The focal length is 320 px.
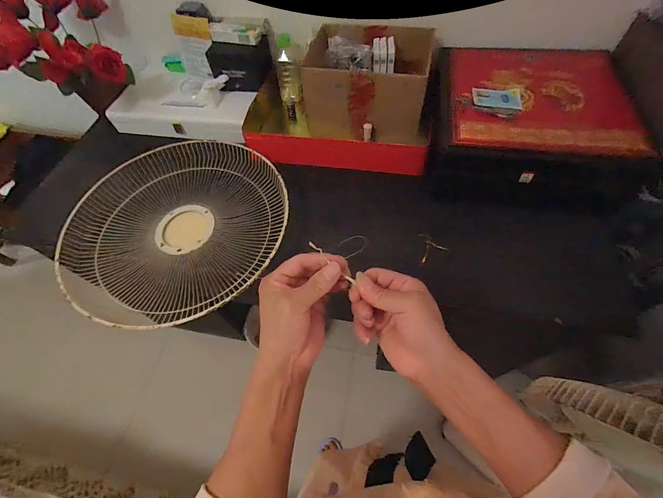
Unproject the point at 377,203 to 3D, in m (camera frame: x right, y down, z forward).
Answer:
(0.098, -0.096, 0.666)

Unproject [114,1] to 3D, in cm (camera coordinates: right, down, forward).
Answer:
(-57.3, -65.1, 83.2)

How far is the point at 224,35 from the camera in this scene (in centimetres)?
75.4

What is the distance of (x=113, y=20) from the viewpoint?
0.855 metres

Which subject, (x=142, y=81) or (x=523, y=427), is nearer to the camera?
(x=523, y=427)

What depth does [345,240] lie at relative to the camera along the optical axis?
657mm

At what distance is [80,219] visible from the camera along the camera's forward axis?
0.662m

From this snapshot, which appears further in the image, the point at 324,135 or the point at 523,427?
the point at 324,135

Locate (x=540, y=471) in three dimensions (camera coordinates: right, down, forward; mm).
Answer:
(158, 168, 239)

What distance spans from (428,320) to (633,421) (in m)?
0.399

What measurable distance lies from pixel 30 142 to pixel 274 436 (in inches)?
64.83

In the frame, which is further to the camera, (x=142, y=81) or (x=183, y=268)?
(x=142, y=81)

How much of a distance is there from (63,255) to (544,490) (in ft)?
2.631

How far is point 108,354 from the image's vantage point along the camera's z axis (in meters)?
1.284

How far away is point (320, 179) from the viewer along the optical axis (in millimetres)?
698

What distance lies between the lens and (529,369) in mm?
971

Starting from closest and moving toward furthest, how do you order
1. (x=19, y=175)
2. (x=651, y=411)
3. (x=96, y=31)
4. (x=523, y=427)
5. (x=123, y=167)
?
(x=523, y=427), (x=651, y=411), (x=123, y=167), (x=96, y=31), (x=19, y=175)

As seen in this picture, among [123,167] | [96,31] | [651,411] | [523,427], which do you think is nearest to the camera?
[523,427]

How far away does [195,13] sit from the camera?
2.579ft

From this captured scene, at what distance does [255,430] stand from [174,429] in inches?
52.56

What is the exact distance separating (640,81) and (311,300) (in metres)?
0.811

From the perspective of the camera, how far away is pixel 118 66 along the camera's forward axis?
70.5cm

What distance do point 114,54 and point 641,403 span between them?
1.126 metres
